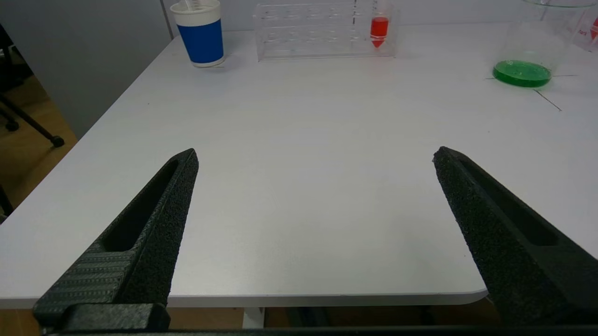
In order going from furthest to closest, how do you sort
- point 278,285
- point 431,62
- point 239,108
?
point 431,62
point 239,108
point 278,285

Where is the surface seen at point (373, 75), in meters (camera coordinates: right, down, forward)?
(0.122, -0.142, 0.471)

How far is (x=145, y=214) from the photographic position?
0.292 ft

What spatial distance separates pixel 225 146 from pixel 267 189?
8.9 centimetres

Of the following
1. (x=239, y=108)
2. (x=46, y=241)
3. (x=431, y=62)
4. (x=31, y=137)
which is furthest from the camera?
(x=31, y=137)

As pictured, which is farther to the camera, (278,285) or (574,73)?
(574,73)

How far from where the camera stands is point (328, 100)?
41.9 centimetres

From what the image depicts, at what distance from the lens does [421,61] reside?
504mm

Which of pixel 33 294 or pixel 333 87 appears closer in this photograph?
pixel 33 294

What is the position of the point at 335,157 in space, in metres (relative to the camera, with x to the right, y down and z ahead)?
(0.043, -0.008, 0.325)

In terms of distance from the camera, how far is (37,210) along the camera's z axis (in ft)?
0.945

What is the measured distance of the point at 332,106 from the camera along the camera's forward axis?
1.329 ft

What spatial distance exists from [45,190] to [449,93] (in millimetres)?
503

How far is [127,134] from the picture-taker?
0.379m

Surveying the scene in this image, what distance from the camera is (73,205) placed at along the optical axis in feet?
0.956

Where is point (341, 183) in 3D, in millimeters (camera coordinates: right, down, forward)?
(44, 17, 295)

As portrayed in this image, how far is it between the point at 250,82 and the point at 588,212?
16.67 inches

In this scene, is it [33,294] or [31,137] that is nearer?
[33,294]

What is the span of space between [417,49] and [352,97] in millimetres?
225

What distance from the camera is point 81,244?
10.11 inches

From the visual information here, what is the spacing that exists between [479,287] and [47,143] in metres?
2.430

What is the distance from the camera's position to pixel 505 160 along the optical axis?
30.8cm

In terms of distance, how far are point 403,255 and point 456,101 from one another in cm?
26.1
